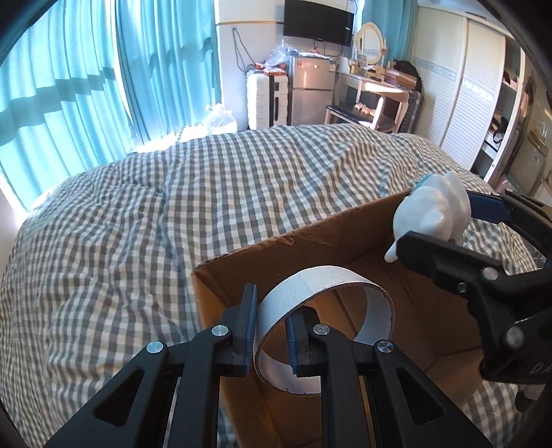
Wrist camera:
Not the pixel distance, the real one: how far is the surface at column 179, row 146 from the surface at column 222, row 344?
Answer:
Going straight from the surface at column 179, row 146 to the surface at column 222, row 344 covers 18.4 inches.
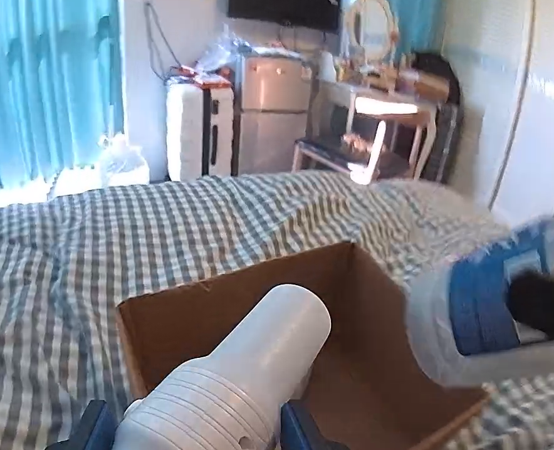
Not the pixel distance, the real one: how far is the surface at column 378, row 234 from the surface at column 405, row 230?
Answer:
Going straight from the surface at column 378, row 234 to the surface at column 405, row 230 covers 3.2 inches.
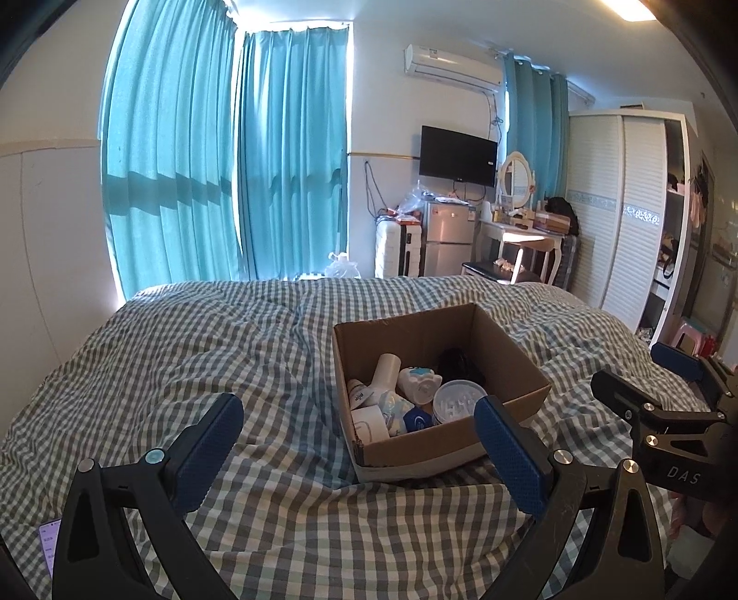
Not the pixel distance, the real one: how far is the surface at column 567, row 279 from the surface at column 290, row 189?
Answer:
Going straight from the surface at column 567, row 279 to the surface at column 290, row 189 covers 104.9 inches.
